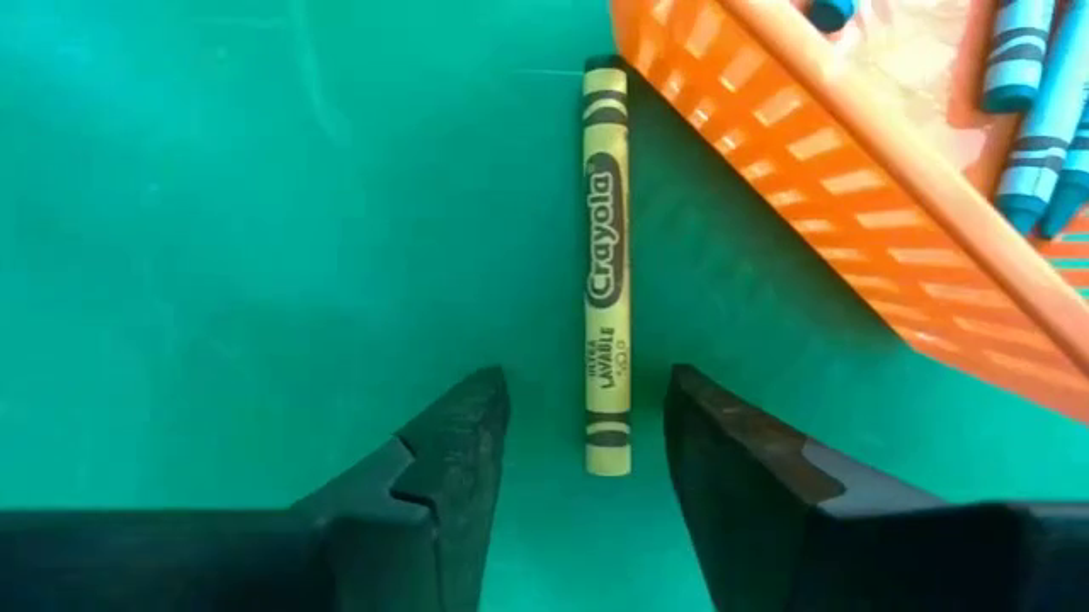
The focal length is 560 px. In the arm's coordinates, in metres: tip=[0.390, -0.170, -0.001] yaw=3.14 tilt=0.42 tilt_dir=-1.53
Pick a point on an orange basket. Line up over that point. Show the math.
Orange basket: at (977, 294)
Spot straight below the gripper: (593, 396)
Offset right in the image ~ 0.044 m
Offset up in the image ~ 0.016 m
Image right, in the arm's axes = (cos(yaw), sin(yaw)) = (cos(3.14), sin(3.14)) = (-1.000, 0.002)
Image up, in the arm's axes = (-sin(yaw), cos(yaw)) = (-0.002, -1.000)
Move = offset right * image right + offset up * image up = 0.044 * (-1.000, 0.002) + 0.016 * (-0.002, -1.000) = (-0.044, -0.016) m
Goal = tip + move = (0.390, -0.170) + (-0.044, -0.016) = (0.346, -0.186) m
Distance to move = sqrt((-0.044)**2 + (-0.016)**2) = 0.047 m
Lined up before the move (within 0.02 m)? 0.047 >= 0.02, so no
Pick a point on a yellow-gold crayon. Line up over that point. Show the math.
Yellow-gold crayon: at (603, 79)
Spot straight below the gripper: (593, 396)
Offset right in the image ~ 0.001 m
Offset up in the image ~ 0.060 m
Image right, in the arm's axes = (cos(yaw), sin(yaw)) = (cos(3.14), sin(3.14)) = (-1.000, 0.002)
Image up, in the arm's axes = (-sin(yaw), cos(yaw)) = (-0.002, -1.000)
Move = offset right * image right + offset up * image up = 0.001 * (-1.000, 0.002) + 0.060 * (-0.002, -1.000) = (-0.001, -0.060) m
Goal = tip + move = (0.390, -0.170) + (-0.001, -0.060) = (0.389, -0.230) m
Distance to move = sqrt((-0.001)**2 + (-0.060)**2) = 0.060 m
Lined up before the move (within 0.02 m)? 0.060 >= 0.02, so no
